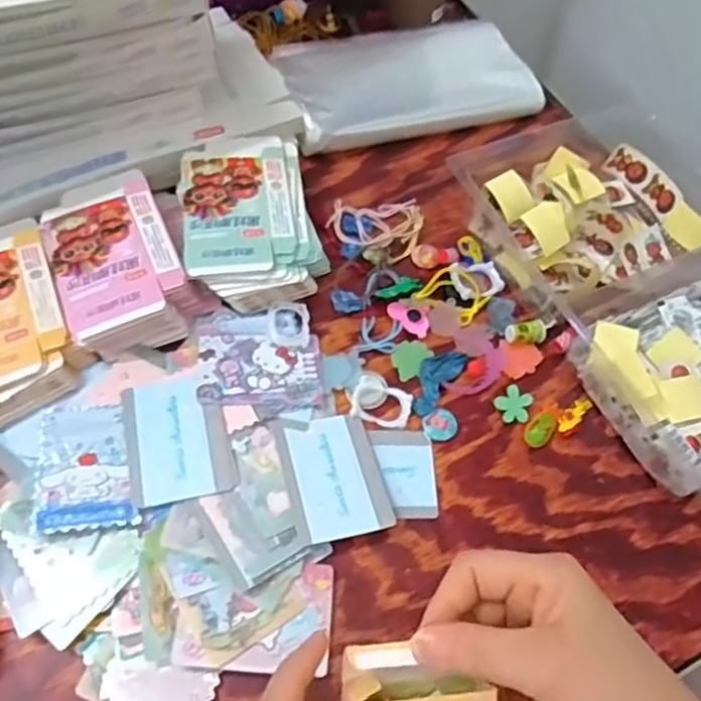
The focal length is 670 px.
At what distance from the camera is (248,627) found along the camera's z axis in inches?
15.24

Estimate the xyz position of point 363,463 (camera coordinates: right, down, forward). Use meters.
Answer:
(0.009, 0.077, 0.450)

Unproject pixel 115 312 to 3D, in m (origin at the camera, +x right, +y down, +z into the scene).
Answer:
(-0.164, -0.026, 0.463)

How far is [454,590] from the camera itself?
311mm

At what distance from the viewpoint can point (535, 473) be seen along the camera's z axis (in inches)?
18.22

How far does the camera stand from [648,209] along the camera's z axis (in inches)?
23.44

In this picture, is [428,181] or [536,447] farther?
[428,181]

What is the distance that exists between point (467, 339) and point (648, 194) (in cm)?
23.9

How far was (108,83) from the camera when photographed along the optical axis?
511 mm

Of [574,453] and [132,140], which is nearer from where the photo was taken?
[574,453]

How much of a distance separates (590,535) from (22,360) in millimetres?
395

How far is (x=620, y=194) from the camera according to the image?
60.9 centimetres

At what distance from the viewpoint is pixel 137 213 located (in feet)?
1.671

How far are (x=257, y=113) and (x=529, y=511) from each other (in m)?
0.403

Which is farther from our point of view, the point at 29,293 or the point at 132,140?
the point at 132,140

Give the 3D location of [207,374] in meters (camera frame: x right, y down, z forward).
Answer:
(-0.101, 0.017, 0.470)

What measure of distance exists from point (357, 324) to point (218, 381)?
0.119 metres

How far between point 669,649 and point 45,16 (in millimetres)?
567

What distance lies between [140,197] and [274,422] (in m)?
0.210

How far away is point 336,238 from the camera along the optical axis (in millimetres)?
557

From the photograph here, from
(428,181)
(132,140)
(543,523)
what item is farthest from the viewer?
(428,181)

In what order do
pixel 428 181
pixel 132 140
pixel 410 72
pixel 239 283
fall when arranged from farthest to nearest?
pixel 410 72, pixel 428 181, pixel 132 140, pixel 239 283

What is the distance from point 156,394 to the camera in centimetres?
45.5
